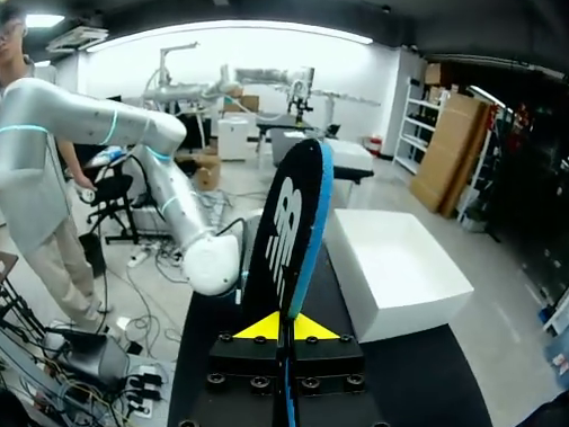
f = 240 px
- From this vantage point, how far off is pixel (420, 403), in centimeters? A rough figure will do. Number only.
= 32
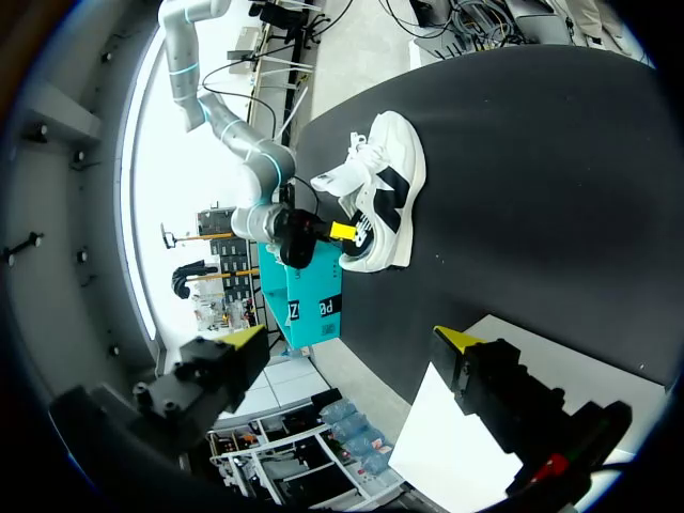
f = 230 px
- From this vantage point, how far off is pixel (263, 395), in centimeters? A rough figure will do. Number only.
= 249
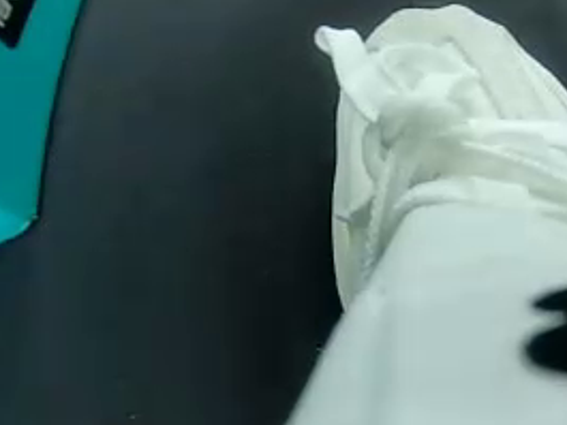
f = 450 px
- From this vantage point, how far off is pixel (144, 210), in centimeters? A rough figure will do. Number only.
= 22
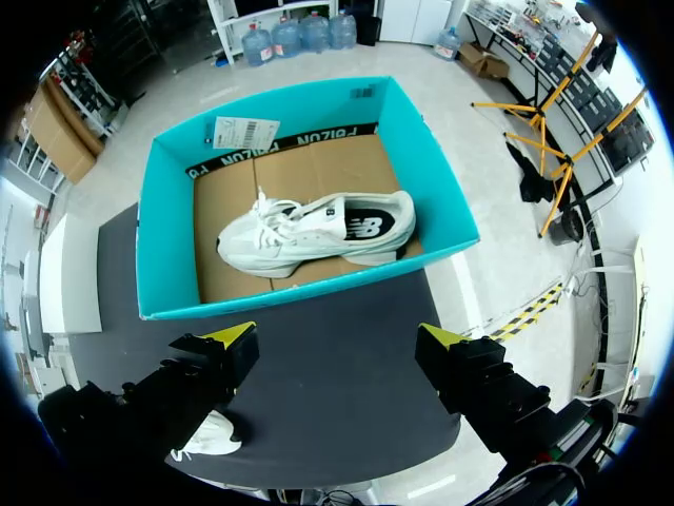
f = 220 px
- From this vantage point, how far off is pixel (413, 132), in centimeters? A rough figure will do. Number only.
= 28
